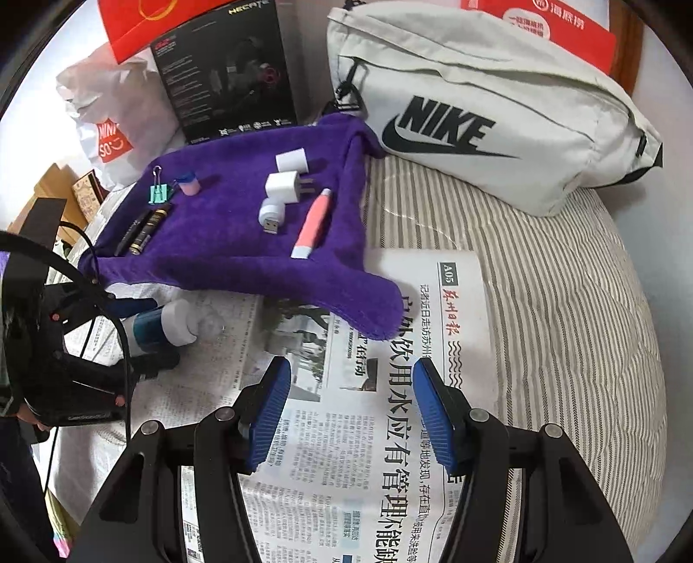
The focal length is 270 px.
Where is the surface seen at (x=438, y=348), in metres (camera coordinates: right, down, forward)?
(0.059, 0.037, 0.172)

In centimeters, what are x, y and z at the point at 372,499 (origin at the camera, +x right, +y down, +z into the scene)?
(1.2, 12.0, 12.2)

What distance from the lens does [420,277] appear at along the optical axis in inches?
7.78

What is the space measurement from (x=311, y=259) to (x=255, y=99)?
0.311 metres

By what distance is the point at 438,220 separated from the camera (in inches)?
9.21

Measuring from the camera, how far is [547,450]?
0.174 ft

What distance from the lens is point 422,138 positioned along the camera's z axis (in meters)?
0.231

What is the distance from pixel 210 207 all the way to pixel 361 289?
0.217 metres

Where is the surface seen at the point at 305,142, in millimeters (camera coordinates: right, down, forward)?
(-56, -184, 281)

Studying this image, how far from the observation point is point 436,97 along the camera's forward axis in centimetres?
18.8

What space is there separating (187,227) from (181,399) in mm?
185

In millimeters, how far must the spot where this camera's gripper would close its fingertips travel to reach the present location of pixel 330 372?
50

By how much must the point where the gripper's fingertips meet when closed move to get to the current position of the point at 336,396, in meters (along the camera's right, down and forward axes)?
(-0.011, 0.030, 0.036)

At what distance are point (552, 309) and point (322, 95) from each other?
1.519 feet

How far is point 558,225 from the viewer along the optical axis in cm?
22.8

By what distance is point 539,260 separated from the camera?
0.676ft

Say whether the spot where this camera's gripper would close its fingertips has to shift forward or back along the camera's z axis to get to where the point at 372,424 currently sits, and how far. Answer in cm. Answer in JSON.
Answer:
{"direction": "forward", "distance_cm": 2.4}

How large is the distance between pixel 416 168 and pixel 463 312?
18.4cm

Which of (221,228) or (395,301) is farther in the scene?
(221,228)

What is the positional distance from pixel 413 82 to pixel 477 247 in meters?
0.172

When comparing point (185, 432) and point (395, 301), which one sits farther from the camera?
point (395, 301)

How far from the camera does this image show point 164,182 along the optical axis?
0.996ft

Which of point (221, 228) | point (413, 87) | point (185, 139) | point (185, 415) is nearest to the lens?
point (185, 415)

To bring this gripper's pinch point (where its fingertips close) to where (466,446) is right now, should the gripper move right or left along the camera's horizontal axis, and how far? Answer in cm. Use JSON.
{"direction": "right", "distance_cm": 3.4}

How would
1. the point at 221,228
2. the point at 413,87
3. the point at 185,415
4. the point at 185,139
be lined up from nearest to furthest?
the point at 185,415, the point at 413,87, the point at 221,228, the point at 185,139

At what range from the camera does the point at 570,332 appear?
17.0cm
